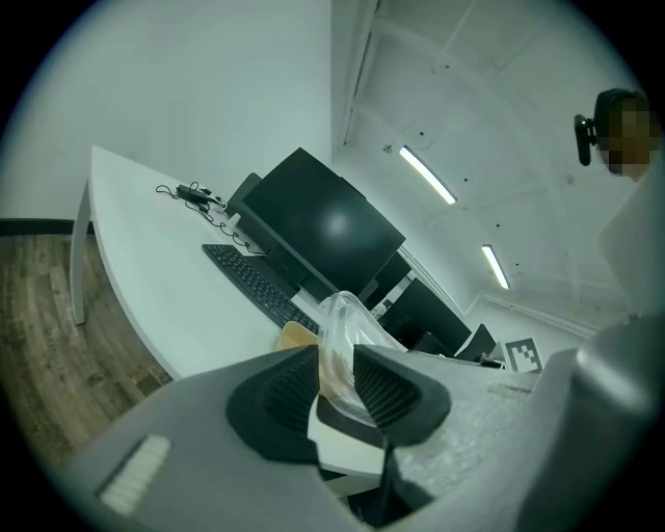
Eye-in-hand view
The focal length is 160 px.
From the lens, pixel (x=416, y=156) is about 70.1 inches away.
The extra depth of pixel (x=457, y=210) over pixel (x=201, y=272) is 81.2 inches.
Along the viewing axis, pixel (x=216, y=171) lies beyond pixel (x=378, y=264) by 24.0 inches.
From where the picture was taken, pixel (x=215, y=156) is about 39.7 inches away.
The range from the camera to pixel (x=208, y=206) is 20.2 inches.
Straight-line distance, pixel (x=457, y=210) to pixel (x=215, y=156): 139.6 inches.
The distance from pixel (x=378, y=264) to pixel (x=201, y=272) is 19.6 inches.
